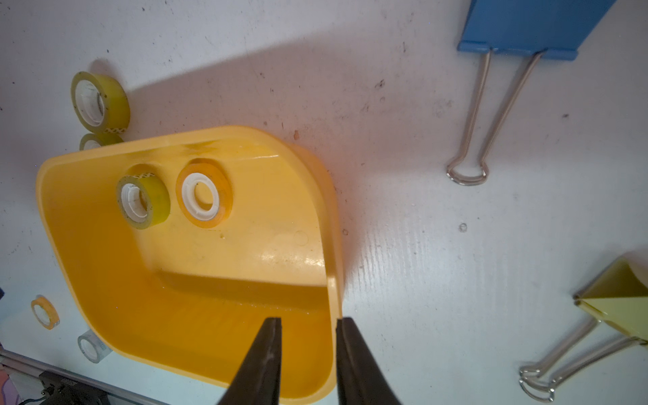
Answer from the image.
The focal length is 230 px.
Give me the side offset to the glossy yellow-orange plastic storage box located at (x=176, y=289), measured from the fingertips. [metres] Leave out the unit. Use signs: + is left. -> +0.156
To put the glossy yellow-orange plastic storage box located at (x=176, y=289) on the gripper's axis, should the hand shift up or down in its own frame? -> down
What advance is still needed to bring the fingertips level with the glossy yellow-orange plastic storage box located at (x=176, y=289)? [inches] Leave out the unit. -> 4.8
